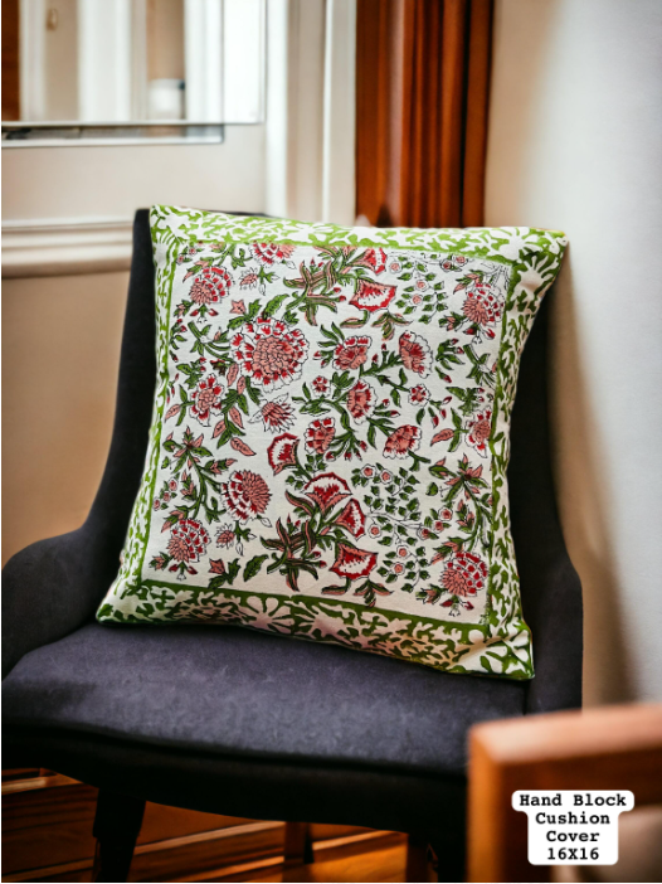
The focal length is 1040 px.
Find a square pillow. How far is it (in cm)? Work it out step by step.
Position in the image: (335, 436)
Endpoints: (331, 224), (335, 640)
Size in pixels = sqrt((335 - 331)^2 + (640 - 224)^2) = 416 px
True size: about 37.8 cm
Depth = focal length * true size / size in pixels = 1040 * 37.8 / 416 = 94.5 cm
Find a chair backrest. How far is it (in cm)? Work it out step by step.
Position in the image: (524, 485)
Endpoints: (120, 368), (577, 579)
Size in pixels = sqrt((577 - 120)^2 + (579 - 368)^2) = 503 px
True size: about 52.1 cm
Depth = focal length * true size / size in pixels = 1040 * 52.1 / 503 = 107.7 cm
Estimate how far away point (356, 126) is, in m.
1.286
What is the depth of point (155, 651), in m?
0.942
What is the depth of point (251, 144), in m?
1.354
